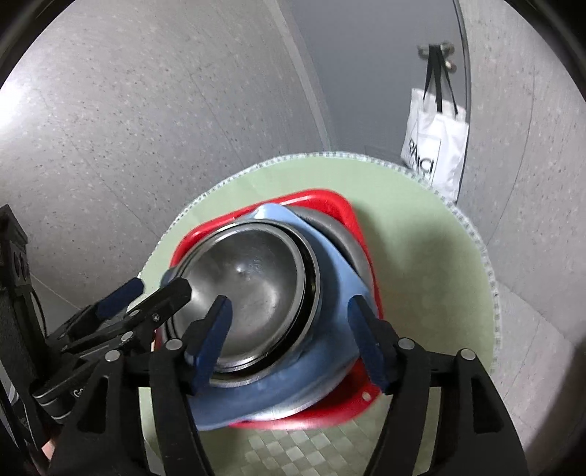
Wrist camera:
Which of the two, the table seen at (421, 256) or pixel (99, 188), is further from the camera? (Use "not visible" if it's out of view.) Pixel (99, 188)
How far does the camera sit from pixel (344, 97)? 97 cm
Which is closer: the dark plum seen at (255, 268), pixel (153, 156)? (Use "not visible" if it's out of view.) not visible
